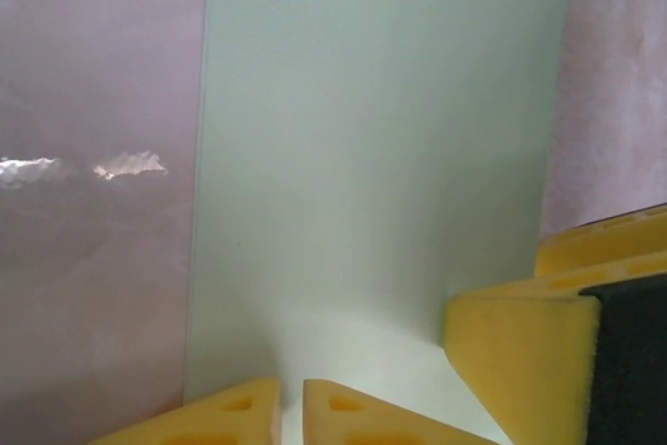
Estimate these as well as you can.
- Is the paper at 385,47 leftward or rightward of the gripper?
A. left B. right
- B.
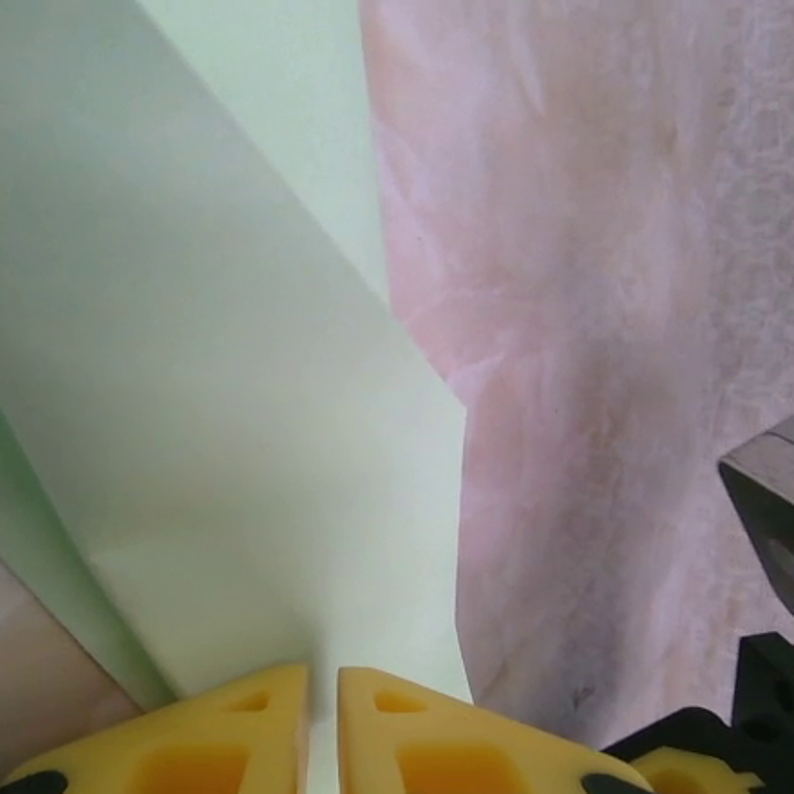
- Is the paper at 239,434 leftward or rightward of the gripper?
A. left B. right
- A.
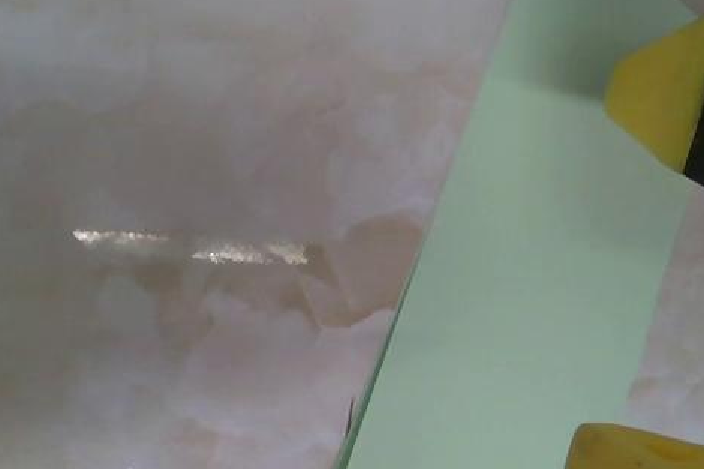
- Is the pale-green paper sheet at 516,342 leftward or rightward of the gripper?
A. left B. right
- B.
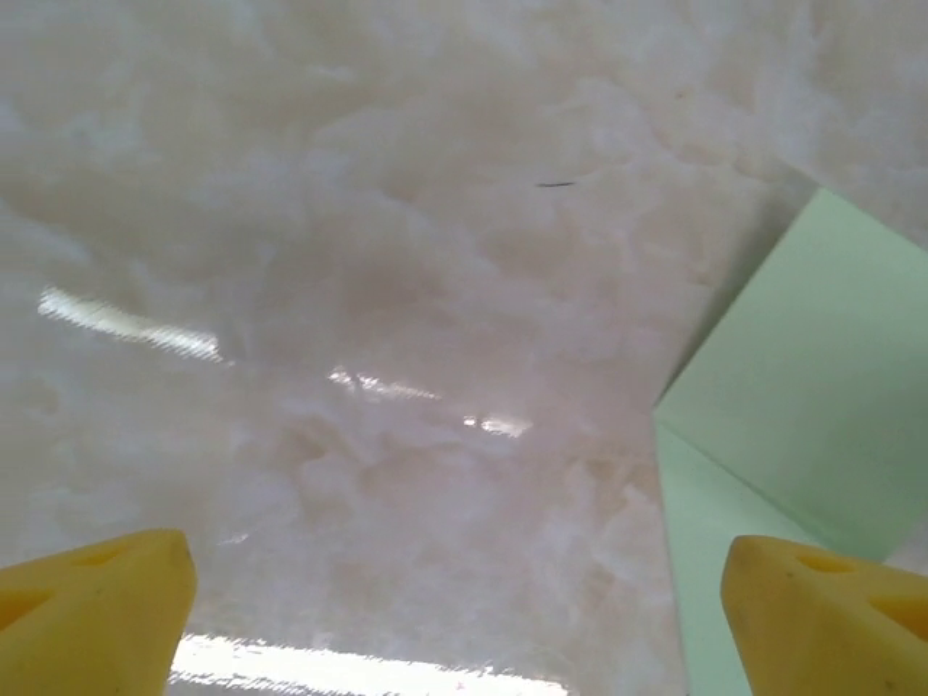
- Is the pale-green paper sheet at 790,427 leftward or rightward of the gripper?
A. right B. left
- A.
